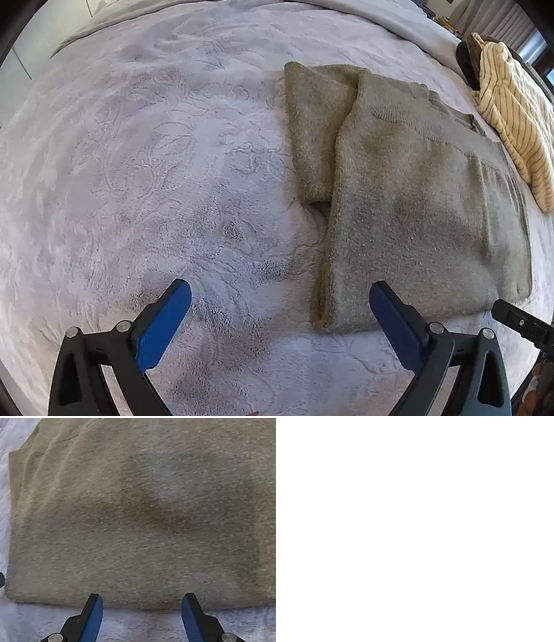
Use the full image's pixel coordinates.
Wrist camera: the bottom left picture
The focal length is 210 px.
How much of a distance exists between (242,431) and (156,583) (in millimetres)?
133

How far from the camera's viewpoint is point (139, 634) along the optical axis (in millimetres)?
138

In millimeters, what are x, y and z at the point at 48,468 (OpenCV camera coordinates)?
(-107, -75, 225)

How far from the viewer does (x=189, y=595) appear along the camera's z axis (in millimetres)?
109

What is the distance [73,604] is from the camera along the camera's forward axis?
170 millimetres

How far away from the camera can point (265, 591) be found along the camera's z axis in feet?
0.348

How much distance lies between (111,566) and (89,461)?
0.105 meters

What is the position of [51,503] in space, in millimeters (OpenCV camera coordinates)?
(-93, -30, 209)

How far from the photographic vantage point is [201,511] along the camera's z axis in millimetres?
137

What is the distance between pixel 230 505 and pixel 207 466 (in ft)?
0.111

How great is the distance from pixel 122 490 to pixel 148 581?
2.98 inches

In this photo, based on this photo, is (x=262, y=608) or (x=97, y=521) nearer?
(x=262, y=608)

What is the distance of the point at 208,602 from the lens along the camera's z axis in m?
0.122

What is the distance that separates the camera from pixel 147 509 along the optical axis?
0.156 metres

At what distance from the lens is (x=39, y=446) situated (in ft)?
0.833

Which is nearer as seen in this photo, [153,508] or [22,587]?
[153,508]

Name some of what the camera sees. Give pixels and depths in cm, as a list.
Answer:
- sweater (197, 479): 14.2 cm

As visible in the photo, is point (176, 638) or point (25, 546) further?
point (25, 546)
